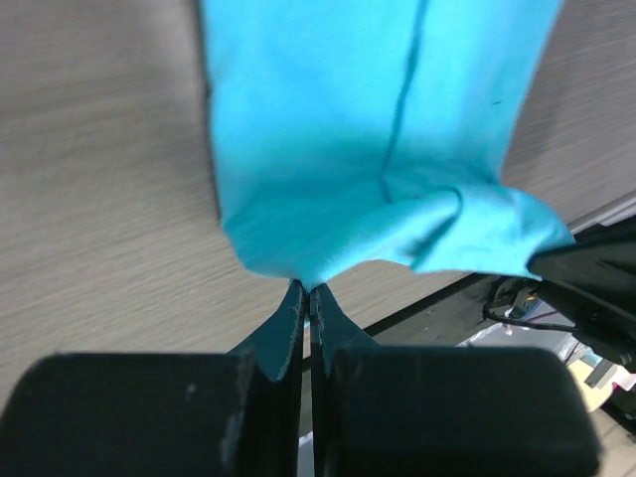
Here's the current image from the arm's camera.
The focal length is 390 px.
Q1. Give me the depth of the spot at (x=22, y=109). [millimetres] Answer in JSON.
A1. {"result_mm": 130}

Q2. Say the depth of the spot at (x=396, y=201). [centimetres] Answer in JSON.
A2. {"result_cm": 22.5}

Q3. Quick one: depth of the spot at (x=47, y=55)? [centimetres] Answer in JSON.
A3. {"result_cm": 12.5}

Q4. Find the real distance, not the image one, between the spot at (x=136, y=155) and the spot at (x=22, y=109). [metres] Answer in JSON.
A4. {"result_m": 0.039}

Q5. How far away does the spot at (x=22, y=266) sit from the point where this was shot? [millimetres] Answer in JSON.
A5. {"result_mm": 159}

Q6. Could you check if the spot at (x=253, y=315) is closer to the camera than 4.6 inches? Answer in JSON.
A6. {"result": false}

